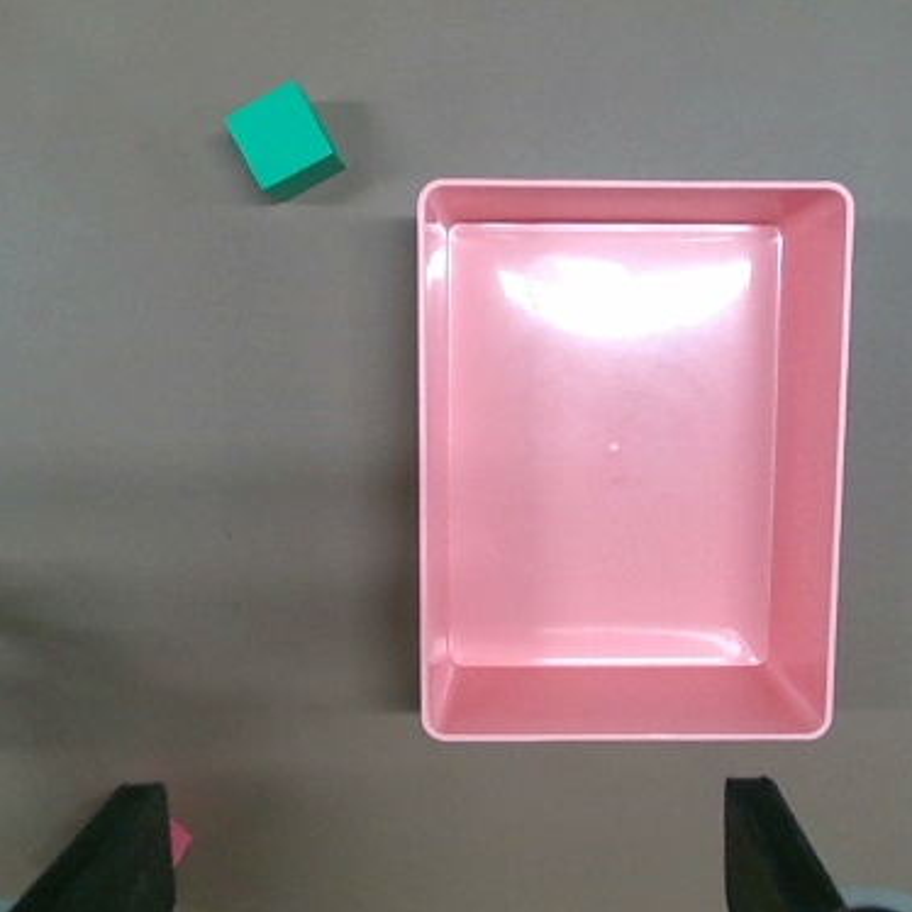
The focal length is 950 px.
* **fingertip approach offset of the pink bin @ (432, 471):** 40cm
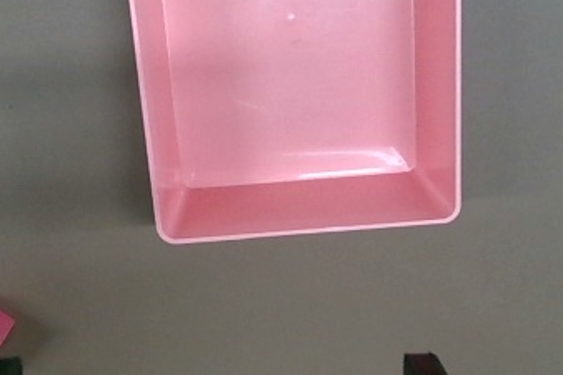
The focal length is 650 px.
* **fingertip approach offset of the pink tray @ (287, 220):** 36cm
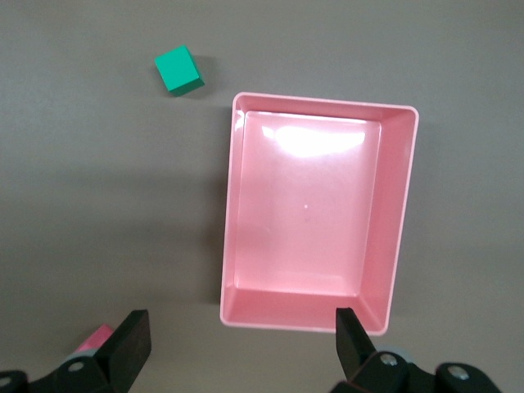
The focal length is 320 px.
* **fingertip approach offset of the tray @ (230, 205):** 27cm
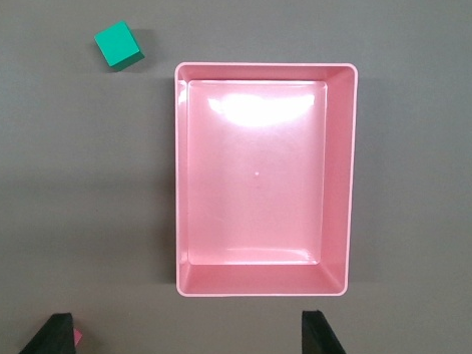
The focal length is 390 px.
* **fingertip approach offset of the pink tray @ (264, 279):** 41cm
